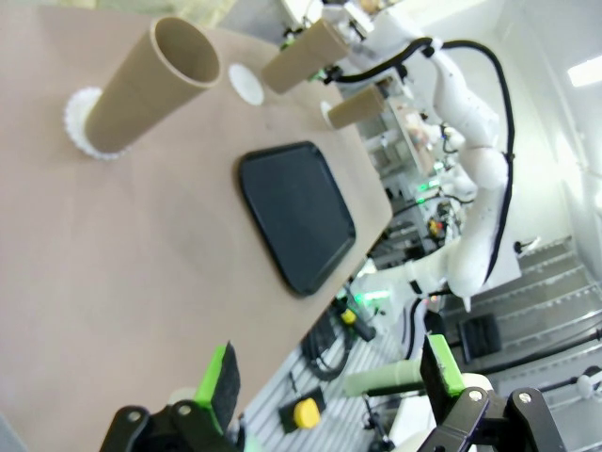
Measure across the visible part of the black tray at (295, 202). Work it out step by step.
True span ≈ 26.7 cm
Opposite edges: (270, 148), (330, 273)
Apparent span = √((330 − 270)² + (273 − 148)²) = 139 px
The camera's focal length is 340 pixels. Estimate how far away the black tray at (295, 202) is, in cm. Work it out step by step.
Distance = focal length × true span ÷ apparent span = 340 × 26.7 ÷ 139 = 65.3 cm
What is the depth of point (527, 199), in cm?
426.5
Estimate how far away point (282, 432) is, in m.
0.63
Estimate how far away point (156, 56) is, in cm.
23.9
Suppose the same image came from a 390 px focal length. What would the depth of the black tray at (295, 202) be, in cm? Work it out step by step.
Distance = focal length × true span ÷ apparent span = 390 × 26.7 ÷ 139 = 74.9 cm
